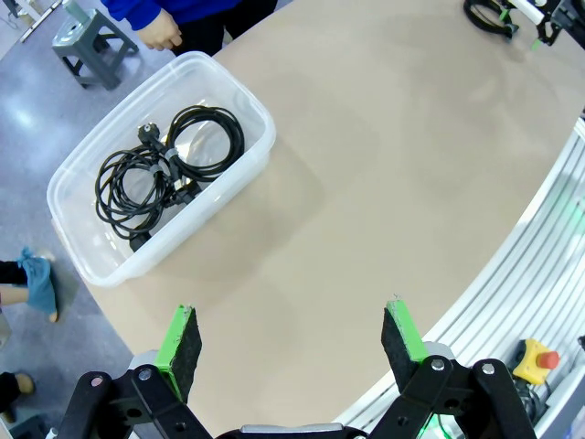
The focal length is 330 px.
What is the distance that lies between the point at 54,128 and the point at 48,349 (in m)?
1.318

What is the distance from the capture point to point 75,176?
1.459 ft

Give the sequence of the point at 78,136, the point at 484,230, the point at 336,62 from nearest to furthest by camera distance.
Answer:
the point at 484,230 → the point at 336,62 → the point at 78,136

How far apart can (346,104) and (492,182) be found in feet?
0.914

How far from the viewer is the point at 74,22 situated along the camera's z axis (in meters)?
1.238

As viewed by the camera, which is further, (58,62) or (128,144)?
(58,62)

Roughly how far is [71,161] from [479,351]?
0.819 meters

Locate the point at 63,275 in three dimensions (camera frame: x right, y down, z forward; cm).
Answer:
(-120.8, 26.4, 145.6)

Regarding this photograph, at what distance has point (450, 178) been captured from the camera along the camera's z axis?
48.7 cm

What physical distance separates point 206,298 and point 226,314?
39mm

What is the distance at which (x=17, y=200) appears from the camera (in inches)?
61.45

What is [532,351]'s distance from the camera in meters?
0.507

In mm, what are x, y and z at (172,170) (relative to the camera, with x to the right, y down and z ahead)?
(-170, -79, 448)

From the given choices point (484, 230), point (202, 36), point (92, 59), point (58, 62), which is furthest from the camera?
point (58, 62)

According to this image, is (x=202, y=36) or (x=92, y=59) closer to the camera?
(x=202, y=36)

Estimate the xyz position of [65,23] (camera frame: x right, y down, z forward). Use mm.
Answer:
(-1228, -1103, 1248)

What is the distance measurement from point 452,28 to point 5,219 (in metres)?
2.415

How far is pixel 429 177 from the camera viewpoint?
0.490 metres

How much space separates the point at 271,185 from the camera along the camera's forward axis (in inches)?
19.98

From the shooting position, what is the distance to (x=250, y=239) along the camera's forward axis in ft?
1.623

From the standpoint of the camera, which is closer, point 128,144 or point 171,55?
point 128,144

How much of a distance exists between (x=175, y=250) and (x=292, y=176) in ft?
0.710

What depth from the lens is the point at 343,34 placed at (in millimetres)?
550
